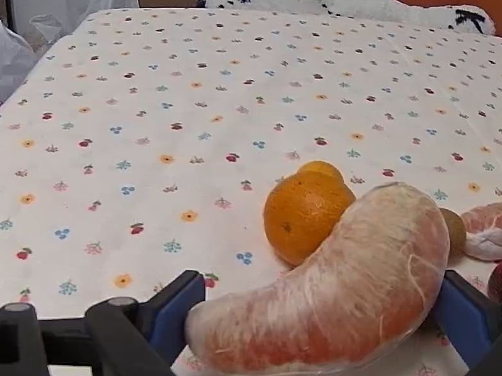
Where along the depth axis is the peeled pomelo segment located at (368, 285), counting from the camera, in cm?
approx. 13.0 cm
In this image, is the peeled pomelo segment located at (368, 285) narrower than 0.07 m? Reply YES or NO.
YES
